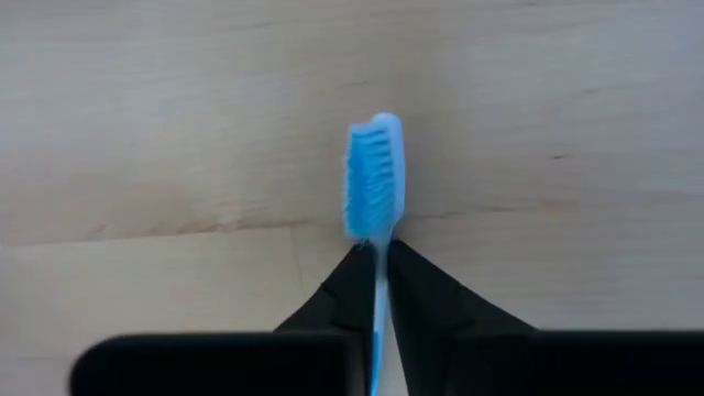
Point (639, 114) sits 87 millimeters from the camera.
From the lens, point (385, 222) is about 99 millimeters away.
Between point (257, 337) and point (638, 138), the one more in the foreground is point (257, 337).
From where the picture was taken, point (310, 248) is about 106 millimeters away.
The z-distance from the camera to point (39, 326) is 125 millimeters.
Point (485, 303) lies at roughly 67 millimeters from the camera.
